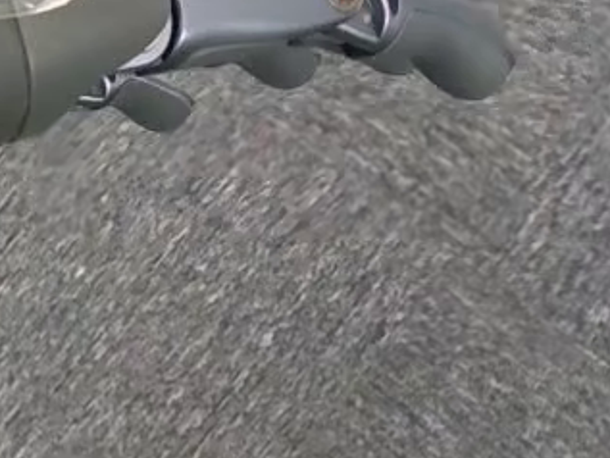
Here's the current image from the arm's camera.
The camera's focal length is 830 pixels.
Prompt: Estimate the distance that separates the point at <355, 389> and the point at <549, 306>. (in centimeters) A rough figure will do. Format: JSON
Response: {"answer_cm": 17}

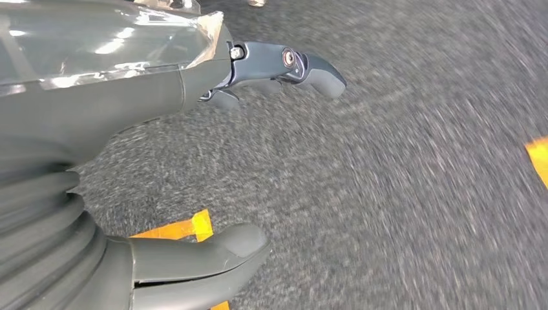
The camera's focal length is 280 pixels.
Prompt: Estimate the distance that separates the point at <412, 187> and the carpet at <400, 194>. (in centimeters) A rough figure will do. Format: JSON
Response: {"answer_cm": 3}

